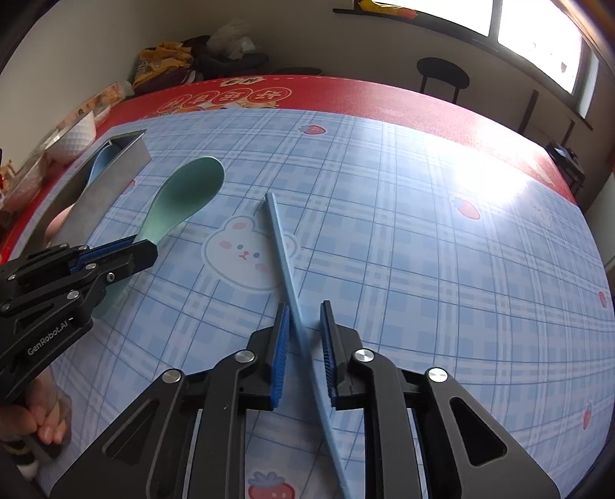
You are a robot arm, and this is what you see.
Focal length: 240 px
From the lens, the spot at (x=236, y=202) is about 17.8 centimetres away.
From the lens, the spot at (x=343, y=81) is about 35.7 centimetres away.
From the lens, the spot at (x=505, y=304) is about 12.2 centimetres away.
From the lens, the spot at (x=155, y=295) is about 13.6 centimetres away.
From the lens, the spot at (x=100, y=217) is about 17.9 centimetres away.
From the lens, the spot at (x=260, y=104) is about 29.4 centimetres away.
